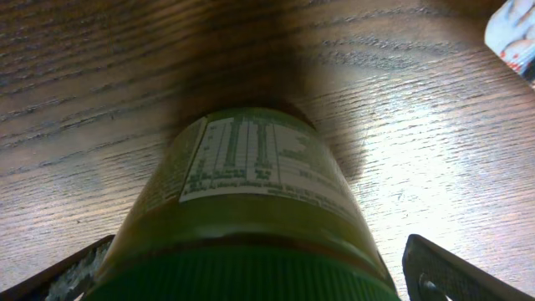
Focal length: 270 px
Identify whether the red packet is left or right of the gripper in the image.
right
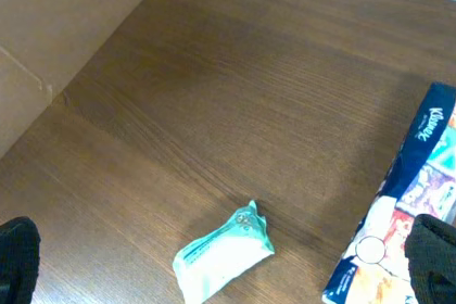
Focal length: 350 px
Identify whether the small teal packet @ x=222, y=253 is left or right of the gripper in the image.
left
